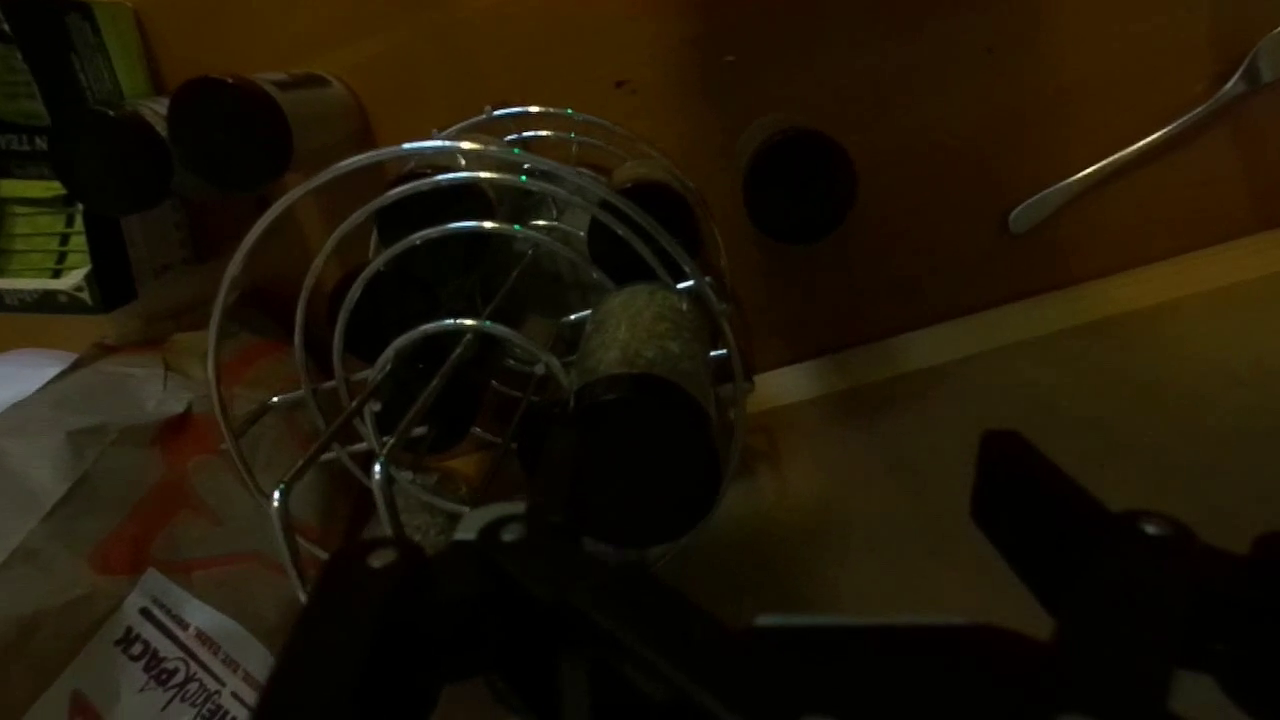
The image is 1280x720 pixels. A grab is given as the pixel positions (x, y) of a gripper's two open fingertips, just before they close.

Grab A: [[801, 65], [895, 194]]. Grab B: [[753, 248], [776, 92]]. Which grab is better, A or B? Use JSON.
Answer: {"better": "B", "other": "slips"}

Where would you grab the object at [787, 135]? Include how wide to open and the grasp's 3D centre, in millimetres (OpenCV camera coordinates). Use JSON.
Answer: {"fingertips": [[727, 225], [856, 126]], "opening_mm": 67, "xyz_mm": [63, -81, 317]}

